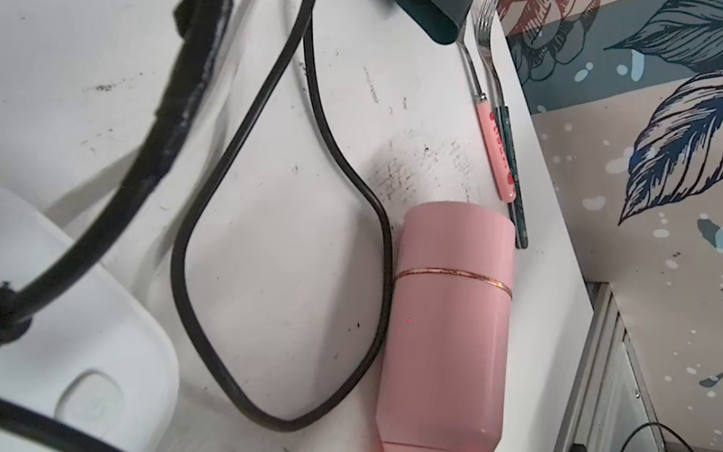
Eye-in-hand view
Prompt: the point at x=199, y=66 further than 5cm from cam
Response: yes

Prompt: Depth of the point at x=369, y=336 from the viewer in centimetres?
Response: approximately 29.8cm

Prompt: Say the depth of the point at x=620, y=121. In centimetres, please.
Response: approximately 52.2cm

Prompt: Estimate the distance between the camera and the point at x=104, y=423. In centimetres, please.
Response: approximately 16.7cm

